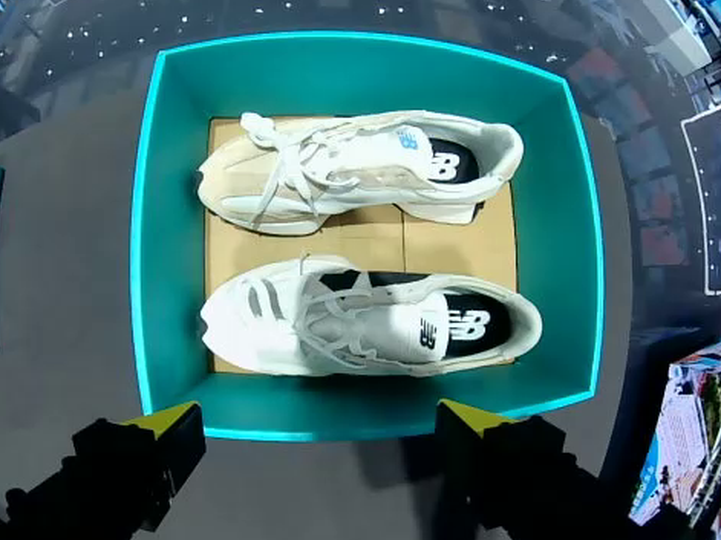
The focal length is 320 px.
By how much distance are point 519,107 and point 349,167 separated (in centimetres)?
22.2

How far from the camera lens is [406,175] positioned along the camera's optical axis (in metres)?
0.220

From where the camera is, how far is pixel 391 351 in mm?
237

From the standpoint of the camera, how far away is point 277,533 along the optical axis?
12.22 inches

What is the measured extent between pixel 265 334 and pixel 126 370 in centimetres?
21.4

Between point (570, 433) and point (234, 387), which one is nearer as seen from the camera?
point (234, 387)

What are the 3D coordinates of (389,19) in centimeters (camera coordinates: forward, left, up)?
(36.2, -5.4, 35.9)

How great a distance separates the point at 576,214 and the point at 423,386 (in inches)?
8.49

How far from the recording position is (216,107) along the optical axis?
0.964ft

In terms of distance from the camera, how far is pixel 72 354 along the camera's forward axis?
0.283 metres

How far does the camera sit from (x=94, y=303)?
293 millimetres

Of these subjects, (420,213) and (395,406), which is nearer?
(395,406)

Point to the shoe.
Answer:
(360,331)

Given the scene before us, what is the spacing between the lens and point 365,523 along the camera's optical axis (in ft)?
1.073

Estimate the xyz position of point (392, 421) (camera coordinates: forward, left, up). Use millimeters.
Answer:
(206, -24, -104)

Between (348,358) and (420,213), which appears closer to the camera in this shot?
(348,358)

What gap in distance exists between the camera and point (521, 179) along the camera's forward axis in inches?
13.43

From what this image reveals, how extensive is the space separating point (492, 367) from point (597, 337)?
12.9 centimetres
